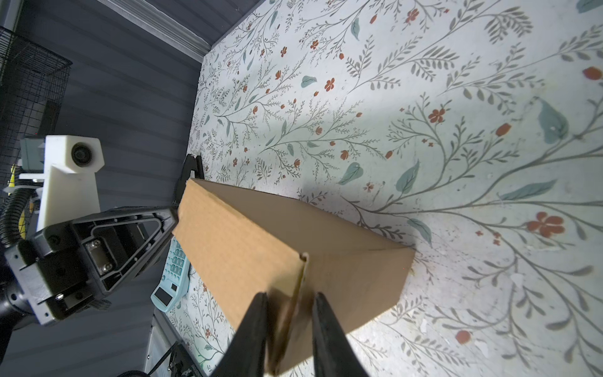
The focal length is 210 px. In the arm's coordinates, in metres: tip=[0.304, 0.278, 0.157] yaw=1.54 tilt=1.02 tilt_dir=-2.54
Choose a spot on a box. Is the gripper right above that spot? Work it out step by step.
Box: at (258, 241)
Where the gripper would land: (287, 304)
Offset right in the image: about -0.014 m
Offset up in the image: about 0.026 m
Image right, in the arm's axes = (cos(yaw), sin(yaw)) = (cos(1.54), sin(1.54)) = (0.031, 1.000)
Image up, in the arm's axes = (-sin(yaw), cos(yaw)) = (-1.000, 0.031)
Move = offset right * image right + offset up * image up = -0.014 * (0.031, 1.000) + 0.026 * (-1.000, 0.031) = (-0.026, -0.013) m
New position = tip + move = (0.304, 0.278) + (-0.026, -0.013) = (0.278, 0.265) m
Length of the move = sqrt((-0.026)^2 + (-0.013)^2) = 0.029 m
Lined up (within 0.02 m)? 0.029 >= 0.02, so no
